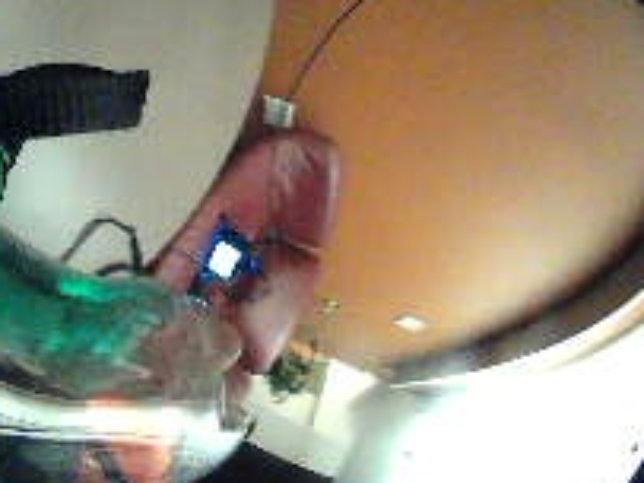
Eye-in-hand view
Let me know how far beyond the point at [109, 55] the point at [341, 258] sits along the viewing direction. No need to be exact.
45 inches

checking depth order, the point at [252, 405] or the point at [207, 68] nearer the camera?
the point at [207, 68]

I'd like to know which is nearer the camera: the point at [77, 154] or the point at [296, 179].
the point at [77, 154]

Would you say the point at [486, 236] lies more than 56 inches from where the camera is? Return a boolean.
false

